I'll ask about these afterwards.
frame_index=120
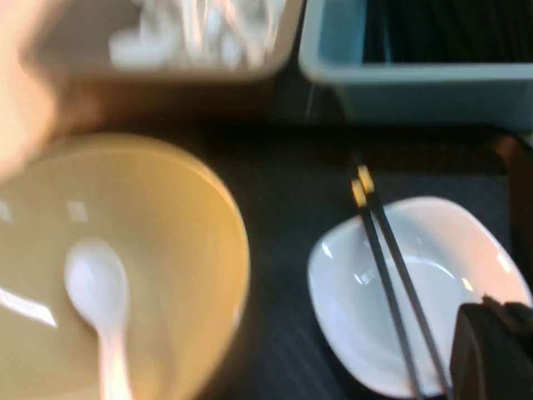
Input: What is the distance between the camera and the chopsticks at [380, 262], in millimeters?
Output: 337 millimeters
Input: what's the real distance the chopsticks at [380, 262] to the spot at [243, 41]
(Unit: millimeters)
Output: 254 millimeters
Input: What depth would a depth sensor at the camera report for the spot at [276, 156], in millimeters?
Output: 439 millimeters
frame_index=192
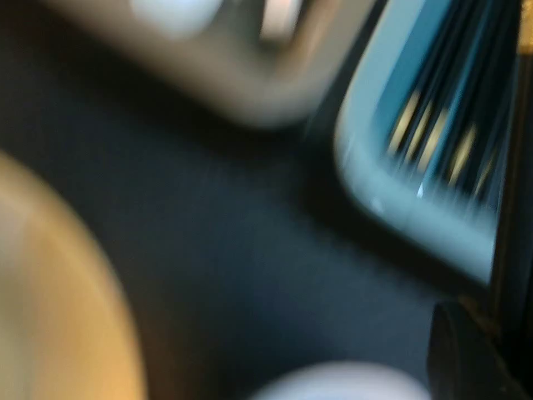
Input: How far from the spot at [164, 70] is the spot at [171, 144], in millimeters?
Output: 43 millimeters
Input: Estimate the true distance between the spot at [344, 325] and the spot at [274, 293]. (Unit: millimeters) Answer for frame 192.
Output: 47 millimeters
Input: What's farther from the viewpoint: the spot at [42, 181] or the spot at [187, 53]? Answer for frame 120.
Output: The spot at [187, 53]
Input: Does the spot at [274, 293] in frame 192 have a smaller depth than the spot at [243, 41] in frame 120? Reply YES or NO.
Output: YES
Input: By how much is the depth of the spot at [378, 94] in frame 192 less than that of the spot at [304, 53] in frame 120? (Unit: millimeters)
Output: 168 millimeters
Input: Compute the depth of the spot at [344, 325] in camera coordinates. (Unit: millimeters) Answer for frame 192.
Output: 297 millimeters
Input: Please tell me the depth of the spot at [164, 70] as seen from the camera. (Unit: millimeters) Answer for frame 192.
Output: 299 millimeters
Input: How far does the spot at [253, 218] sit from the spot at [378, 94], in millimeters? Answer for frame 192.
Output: 115 millimeters
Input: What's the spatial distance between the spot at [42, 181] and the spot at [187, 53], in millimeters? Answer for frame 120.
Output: 196 millimeters
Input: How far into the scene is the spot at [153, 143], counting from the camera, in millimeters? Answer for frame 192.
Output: 298 millimeters
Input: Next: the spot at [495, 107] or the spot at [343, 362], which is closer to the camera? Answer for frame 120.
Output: The spot at [343, 362]
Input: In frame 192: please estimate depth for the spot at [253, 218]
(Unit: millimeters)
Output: 299 millimeters
